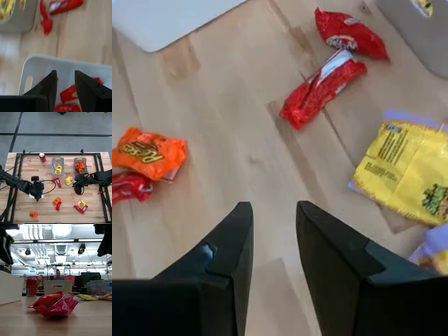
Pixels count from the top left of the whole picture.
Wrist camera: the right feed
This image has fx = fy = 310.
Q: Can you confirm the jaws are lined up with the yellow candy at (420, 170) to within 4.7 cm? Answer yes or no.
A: no
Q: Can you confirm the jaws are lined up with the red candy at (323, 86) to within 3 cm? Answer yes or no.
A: no
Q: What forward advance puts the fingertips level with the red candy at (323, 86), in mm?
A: about 177 mm
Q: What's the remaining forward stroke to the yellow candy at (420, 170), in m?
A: about 0.112 m
